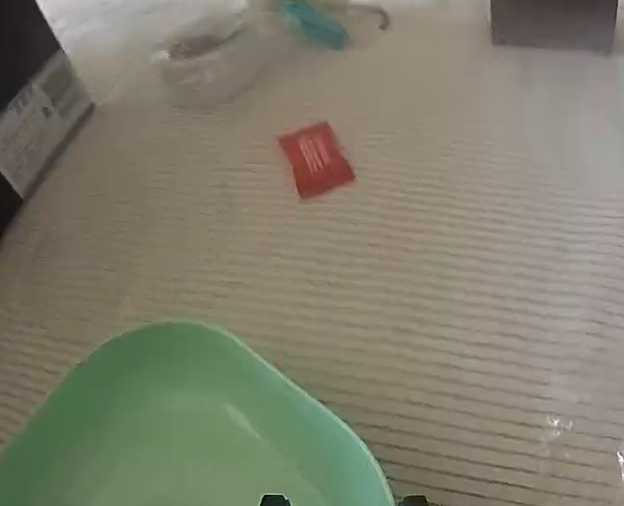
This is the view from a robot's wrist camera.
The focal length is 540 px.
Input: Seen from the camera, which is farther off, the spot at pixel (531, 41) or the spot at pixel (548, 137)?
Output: The spot at pixel (531, 41)
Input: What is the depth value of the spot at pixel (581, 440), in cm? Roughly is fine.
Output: 14 centimetres
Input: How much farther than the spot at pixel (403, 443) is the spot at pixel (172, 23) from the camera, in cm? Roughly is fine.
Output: 23 centimetres
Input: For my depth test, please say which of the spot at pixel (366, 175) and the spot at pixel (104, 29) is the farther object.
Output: The spot at pixel (104, 29)
